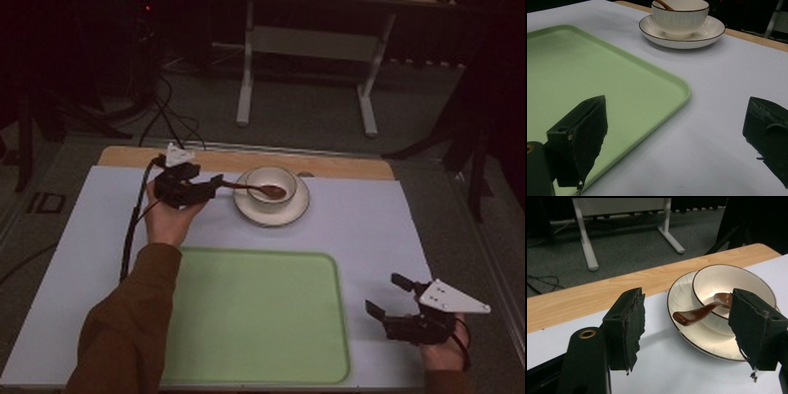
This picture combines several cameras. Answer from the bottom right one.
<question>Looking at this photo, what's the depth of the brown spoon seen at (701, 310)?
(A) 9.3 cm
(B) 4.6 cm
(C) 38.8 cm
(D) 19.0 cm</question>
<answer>D</answer>
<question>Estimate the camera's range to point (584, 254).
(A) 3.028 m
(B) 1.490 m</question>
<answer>B</answer>
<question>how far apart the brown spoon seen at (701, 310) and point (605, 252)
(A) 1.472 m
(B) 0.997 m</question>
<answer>A</answer>
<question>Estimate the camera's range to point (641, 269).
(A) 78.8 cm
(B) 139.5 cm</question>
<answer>B</answer>
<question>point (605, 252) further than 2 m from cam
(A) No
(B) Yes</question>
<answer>A</answer>
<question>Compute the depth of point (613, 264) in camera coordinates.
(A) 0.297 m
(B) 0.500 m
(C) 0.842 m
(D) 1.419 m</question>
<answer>D</answer>
